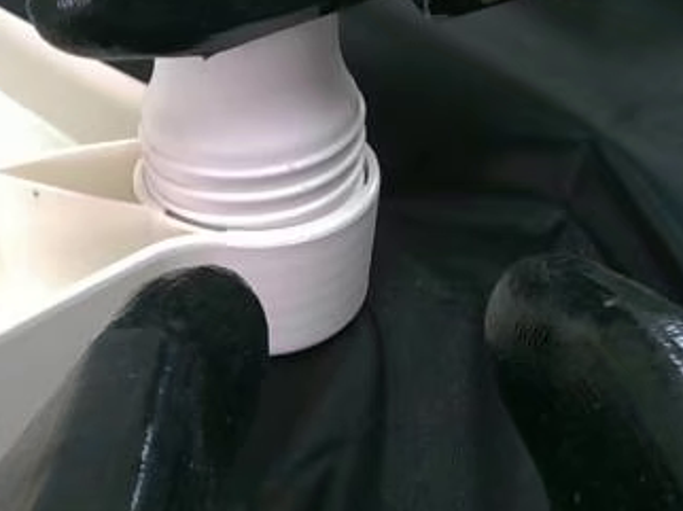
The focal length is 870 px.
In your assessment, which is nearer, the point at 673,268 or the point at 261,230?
the point at 261,230

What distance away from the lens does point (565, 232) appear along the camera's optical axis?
7.93 inches

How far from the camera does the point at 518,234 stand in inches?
7.96

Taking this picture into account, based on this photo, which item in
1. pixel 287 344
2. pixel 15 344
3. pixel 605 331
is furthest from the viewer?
pixel 287 344

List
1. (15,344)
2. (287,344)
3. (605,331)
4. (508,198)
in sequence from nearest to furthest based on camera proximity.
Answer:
(605,331), (15,344), (287,344), (508,198)

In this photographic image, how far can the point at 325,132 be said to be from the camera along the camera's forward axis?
14.4 centimetres

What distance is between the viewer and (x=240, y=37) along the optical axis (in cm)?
11.8

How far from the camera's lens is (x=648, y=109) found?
245 millimetres

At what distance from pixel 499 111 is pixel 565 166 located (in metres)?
0.032

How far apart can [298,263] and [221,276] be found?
0.161 feet

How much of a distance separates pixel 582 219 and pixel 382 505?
0.089 m

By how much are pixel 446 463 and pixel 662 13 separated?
0.219 metres

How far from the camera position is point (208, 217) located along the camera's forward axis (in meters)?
0.145

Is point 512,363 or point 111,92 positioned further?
point 111,92

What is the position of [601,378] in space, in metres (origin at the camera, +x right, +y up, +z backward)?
(0.022, -0.010, -0.074)

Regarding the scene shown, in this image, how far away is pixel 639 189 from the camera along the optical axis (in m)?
0.207

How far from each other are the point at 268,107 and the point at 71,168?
0.041 metres

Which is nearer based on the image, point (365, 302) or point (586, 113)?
point (365, 302)

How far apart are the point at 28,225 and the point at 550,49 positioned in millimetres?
188

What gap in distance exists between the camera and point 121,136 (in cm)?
18.8

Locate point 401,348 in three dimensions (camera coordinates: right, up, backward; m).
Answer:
(0.012, -0.019, -0.176)

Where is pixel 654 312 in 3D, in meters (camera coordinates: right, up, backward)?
(0.027, -0.005, -0.076)

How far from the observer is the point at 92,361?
0.076m
